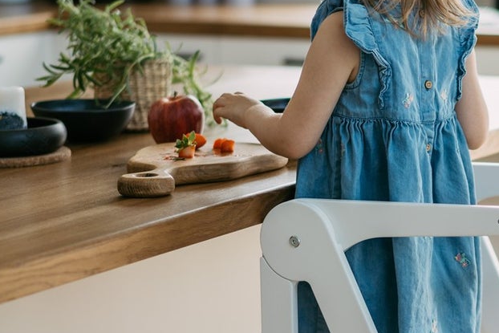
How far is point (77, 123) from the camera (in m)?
2.20
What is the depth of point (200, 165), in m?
1.94
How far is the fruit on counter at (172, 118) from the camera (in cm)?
216.2
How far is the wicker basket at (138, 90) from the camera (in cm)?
234.4
